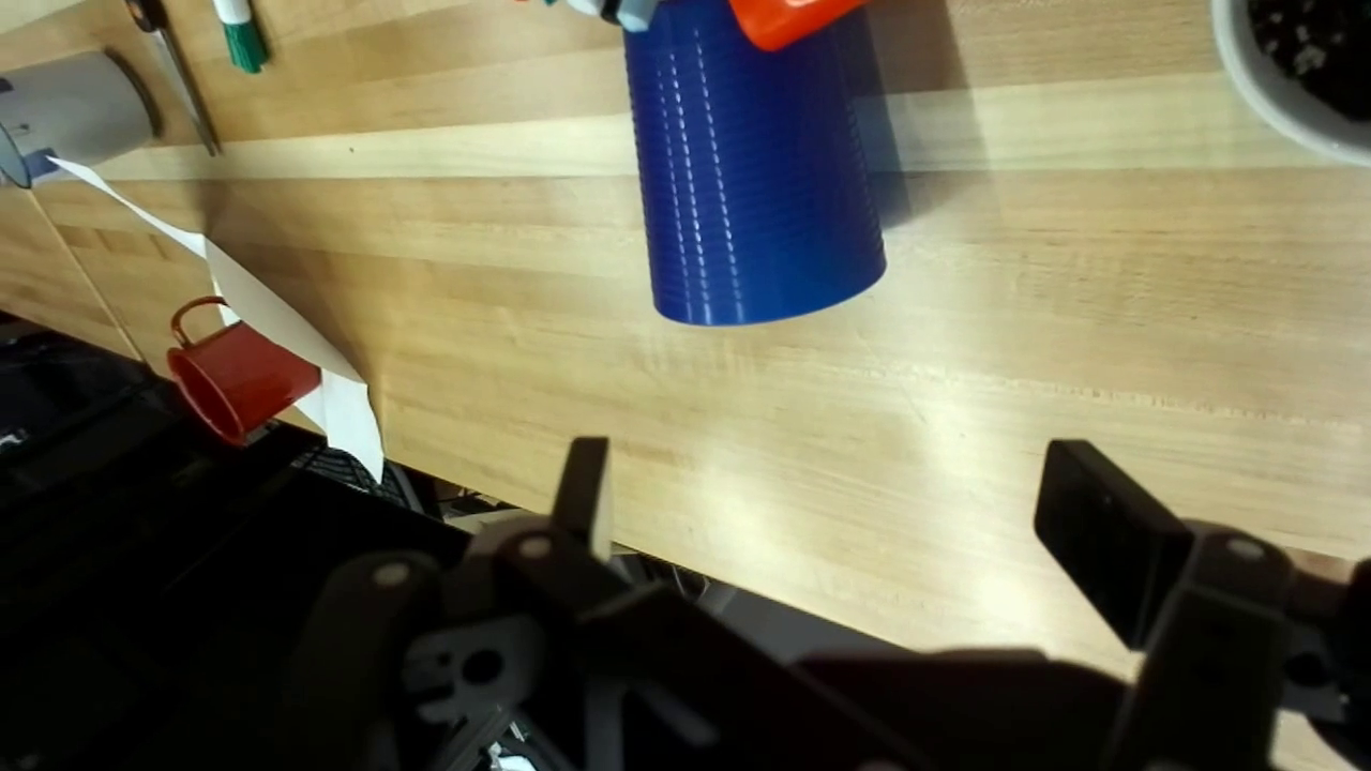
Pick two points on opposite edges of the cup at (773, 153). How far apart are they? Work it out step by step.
Physical size ≈ 6.9 cm
Endpoints: (638, 167), (860, 145)
Size in the image = √((860 − 638)² + (167 − 145)²) = 223 px
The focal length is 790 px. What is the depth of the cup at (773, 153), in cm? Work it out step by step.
Distance from the camera = focal length × physical size ÷ size in the image = 790 × 6.9 ÷ 223 = 24.4 cm
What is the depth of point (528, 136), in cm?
36.9
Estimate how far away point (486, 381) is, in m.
0.516
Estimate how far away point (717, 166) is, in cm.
22.8
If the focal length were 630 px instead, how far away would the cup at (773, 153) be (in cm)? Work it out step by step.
Distance from the camera = focal length × physical size ÷ size in the image = 630 × 6.9 ÷ 223 = 19.5 cm
